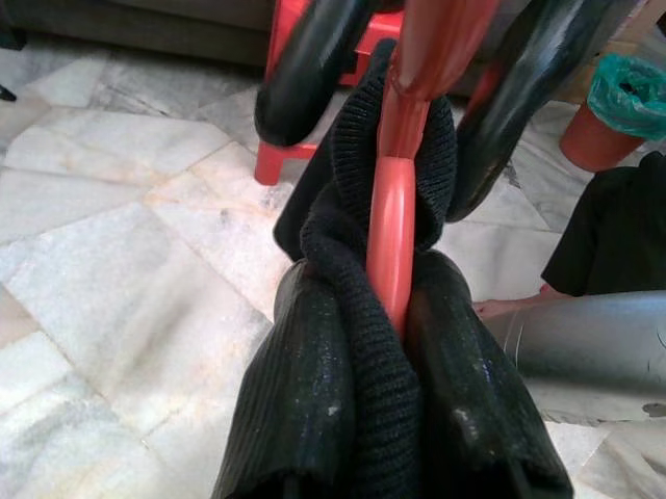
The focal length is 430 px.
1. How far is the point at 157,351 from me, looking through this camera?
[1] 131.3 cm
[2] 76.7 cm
2
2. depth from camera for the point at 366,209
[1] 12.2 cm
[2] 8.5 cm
2
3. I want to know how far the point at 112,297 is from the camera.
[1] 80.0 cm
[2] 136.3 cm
1
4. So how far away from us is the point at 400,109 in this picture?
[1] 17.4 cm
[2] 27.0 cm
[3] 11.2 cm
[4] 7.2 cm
4
